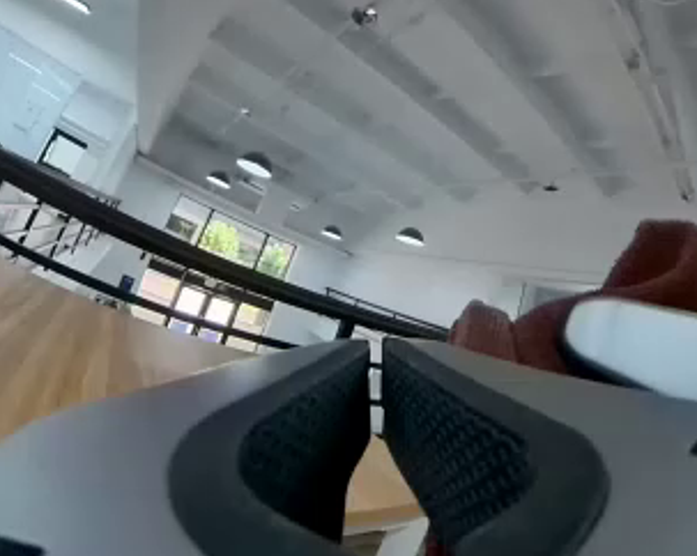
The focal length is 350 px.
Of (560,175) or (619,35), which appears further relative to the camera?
(560,175)

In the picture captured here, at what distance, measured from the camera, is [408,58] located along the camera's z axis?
3.433m

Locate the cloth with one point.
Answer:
(682,272)

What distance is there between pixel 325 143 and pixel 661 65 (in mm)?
5098

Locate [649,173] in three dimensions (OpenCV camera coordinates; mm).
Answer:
(4104, -1167, 3630)

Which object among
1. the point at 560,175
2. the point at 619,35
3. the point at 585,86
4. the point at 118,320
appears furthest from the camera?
the point at 560,175

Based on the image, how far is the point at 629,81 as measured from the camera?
95.38 inches

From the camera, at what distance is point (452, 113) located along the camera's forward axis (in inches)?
161.56

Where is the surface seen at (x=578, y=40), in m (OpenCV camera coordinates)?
(2.111, -2.043, 2.254)

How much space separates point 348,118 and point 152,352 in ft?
15.542

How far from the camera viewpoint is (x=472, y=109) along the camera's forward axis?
388.9 cm

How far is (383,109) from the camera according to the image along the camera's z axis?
455.1 centimetres

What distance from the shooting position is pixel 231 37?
158.30 inches

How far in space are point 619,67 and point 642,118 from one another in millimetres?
877

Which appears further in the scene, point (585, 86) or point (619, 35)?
point (585, 86)

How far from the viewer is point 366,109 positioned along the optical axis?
15.379ft

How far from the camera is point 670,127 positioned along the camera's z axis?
263.0 cm

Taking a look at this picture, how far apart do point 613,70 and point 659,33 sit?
0.650 m
